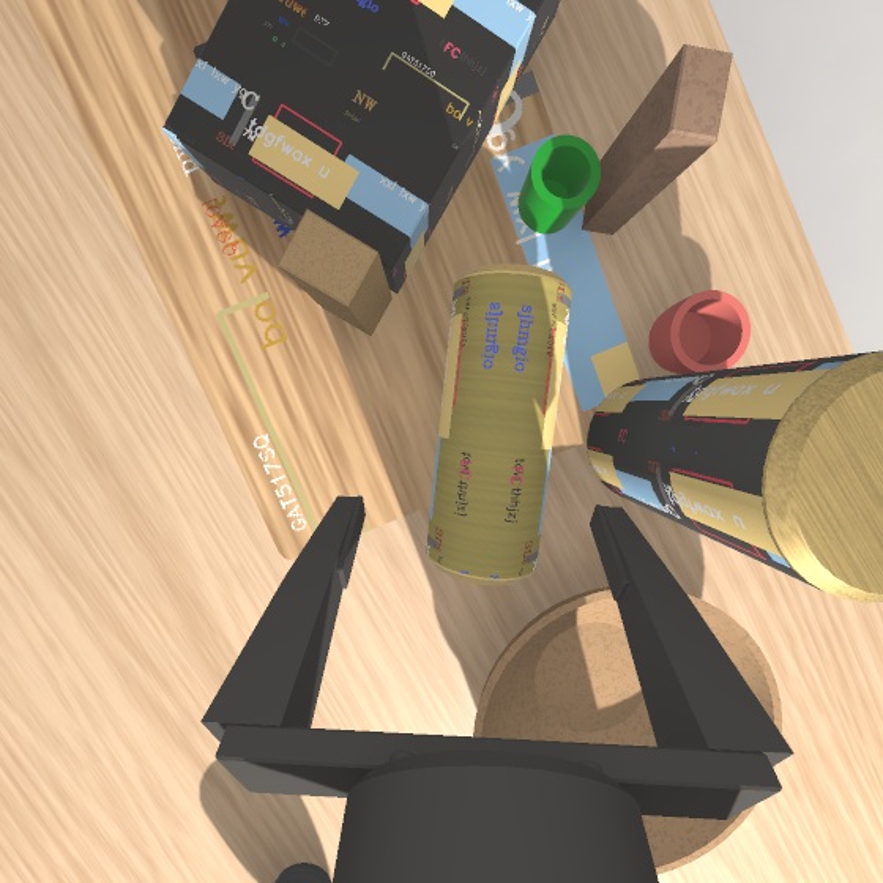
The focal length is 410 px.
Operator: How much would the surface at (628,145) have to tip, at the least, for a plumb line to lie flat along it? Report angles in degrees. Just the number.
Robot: 0
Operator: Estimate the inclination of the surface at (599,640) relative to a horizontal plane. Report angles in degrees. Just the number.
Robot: 0
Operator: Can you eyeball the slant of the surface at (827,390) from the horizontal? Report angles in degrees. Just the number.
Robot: 45
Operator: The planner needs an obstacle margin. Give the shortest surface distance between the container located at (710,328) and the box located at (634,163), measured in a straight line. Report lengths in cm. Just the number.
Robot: 5
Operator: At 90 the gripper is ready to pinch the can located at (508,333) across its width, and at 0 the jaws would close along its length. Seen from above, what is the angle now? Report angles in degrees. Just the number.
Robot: 86
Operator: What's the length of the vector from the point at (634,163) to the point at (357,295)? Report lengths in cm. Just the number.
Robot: 12
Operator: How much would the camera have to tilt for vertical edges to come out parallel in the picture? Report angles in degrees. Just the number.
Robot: 84
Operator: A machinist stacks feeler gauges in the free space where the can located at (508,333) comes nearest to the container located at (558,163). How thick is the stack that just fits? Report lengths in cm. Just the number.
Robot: 3
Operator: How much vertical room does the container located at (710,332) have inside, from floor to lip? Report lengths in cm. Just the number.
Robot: 2
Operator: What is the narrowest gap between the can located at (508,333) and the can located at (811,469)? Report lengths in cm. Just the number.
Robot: 3
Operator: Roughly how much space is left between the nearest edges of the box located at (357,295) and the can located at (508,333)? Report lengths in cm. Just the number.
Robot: 3
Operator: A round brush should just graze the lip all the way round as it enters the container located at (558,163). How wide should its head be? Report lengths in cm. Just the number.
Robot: 2
